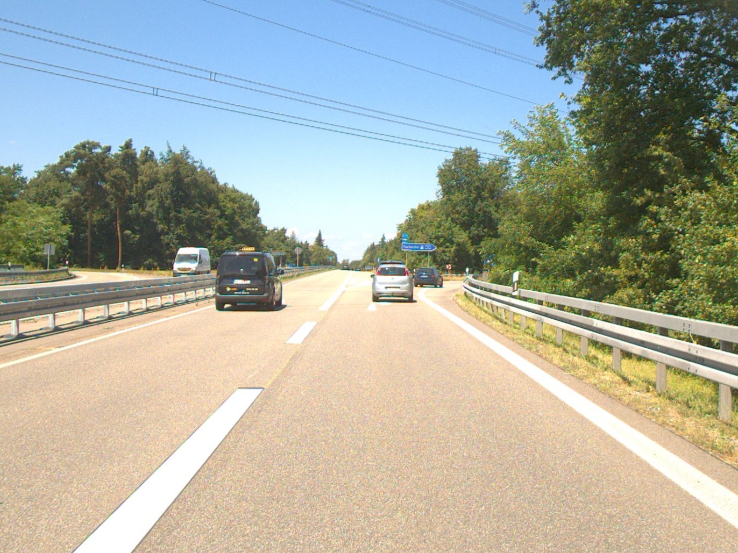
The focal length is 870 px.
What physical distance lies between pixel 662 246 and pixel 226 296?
1231 centimetres

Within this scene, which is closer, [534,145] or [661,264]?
[661,264]

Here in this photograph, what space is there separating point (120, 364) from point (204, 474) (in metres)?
7.27

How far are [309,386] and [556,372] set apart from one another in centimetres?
371

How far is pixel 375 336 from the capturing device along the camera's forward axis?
18.0 metres

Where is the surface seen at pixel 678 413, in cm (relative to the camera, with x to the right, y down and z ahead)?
(328, 138, 915)

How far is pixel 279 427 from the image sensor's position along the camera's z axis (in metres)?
8.06

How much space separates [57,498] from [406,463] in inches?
98.5

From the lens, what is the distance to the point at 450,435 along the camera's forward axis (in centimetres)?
785

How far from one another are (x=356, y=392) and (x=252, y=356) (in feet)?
14.1

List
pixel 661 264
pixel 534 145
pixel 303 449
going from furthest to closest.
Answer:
pixel 534 145 > pixel 661 264 > pixel 303 449

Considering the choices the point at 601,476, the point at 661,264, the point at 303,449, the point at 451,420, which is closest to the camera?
the point at 601,476

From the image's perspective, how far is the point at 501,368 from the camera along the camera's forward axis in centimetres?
1279

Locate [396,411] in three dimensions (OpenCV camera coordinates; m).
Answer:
(0.29, 1.34, 9.07)

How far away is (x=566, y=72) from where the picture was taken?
2424 centimetres

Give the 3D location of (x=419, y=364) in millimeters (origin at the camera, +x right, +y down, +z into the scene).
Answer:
(775, 1275, 13298)

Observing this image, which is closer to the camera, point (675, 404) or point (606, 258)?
point (675, 404)

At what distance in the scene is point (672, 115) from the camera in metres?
19.8

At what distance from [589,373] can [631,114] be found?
1128cm

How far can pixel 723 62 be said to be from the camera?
22224 millimetres

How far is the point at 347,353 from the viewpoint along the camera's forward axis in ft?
48.3

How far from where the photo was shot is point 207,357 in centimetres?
1419
